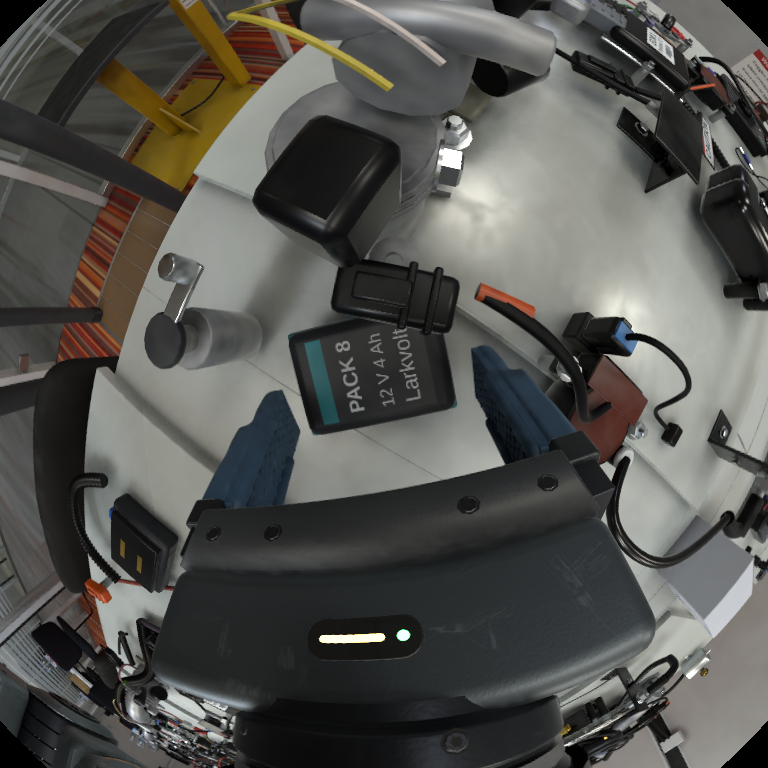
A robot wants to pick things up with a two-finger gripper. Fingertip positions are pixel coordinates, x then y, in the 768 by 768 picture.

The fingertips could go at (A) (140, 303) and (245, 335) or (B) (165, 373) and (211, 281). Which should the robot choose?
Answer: A

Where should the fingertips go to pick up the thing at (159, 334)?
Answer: [[155, 304], [224, 326]]

